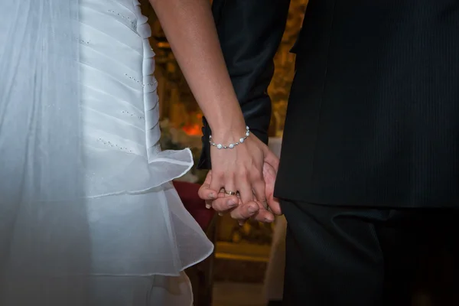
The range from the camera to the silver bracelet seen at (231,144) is 124 centimeters.
